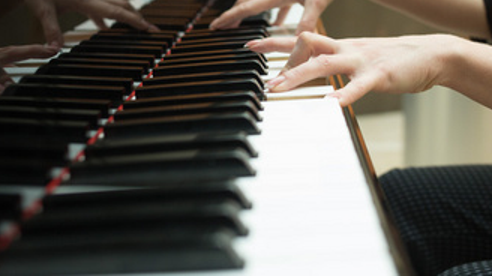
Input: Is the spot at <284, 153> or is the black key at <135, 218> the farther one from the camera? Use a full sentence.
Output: Between the black key at <135, 218> and the spot at <284, 153>, the one that lies farther from the camera is the spot at <284, 153>.
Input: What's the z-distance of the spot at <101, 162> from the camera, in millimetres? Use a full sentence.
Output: The spot at <101, 162> has a depth from the camera of 404mm.
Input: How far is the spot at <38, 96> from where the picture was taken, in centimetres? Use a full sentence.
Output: From the viewpoint of this photo, the spot at <38, 96> is 43.2cm away.
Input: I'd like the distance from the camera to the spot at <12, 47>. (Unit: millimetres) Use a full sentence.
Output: The z-distance from the camera to the spot at <12, 47> is 433mm.
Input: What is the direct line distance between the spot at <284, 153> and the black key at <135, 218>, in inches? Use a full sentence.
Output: Measured point to point, the spot at <284, 153> and the black key at <135, 218> are 3.6in apart.
